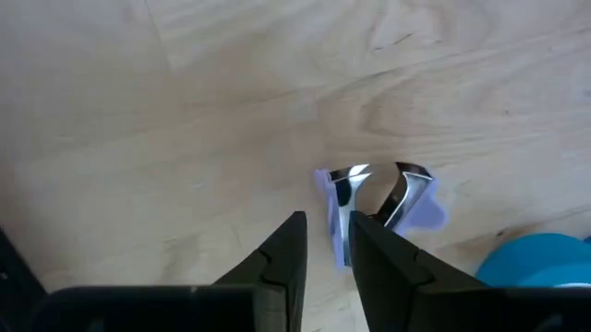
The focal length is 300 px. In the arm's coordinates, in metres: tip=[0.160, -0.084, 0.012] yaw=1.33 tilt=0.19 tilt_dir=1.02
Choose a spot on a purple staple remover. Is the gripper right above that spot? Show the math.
Purple staple remover: at (399, 200)
Going straight down, the gripper lands at: (310, 189)
Offset right in the picture ≈ 0.040 m
Offset up in the picture ≈ -0.007 m
Picture right, in the arm's axes = (cos(yaw), sin(yaw)) = (cos(1.33), sin(1.33)) = (0.238, 0.971)
Picture up, in the arm's axes = (-sin(yaw), cos(yaw)) = (-0.971, 0.238)
Move = offset right × picture right + offset up × picture up = 0.040 × (0.238, 0.971) + (-0.007) × (-0.971, 0.238) = (0.016, 0.037) m
Target = tip + move = (0.160, -0.084) + (0.016, 0.037) = (0.176, -0.047) m
Length of the move = √(0.016² + 0.037²) = 0.040 m
Lined up (within 0.02 m)? 0.040 ≥ 0.02, so no
